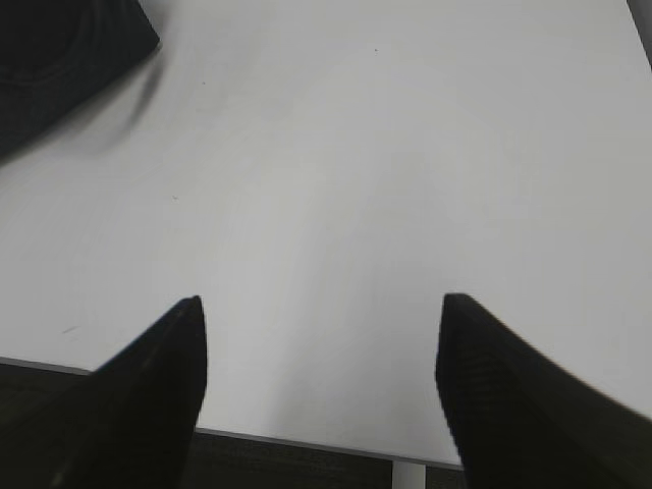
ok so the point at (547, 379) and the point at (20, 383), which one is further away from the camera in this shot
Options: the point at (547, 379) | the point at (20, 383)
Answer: the point at (20, 383)
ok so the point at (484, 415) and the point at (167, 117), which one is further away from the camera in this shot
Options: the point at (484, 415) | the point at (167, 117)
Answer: the point at (167, 117)
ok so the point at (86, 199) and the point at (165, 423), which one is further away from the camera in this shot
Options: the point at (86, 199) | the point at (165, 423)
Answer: the point at (86, 199)
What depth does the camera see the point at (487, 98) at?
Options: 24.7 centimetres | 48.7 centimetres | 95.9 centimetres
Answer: 48.7 centimetres
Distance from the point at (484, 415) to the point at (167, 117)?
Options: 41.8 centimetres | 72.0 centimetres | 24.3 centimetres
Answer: 41.8 centimetres
